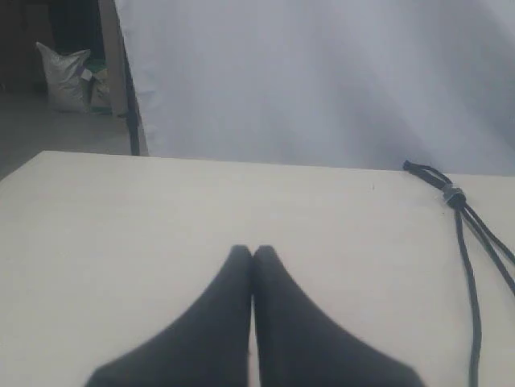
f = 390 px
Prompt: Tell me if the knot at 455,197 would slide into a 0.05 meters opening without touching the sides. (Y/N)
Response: Y.

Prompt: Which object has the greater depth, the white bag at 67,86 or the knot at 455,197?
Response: The white bag.

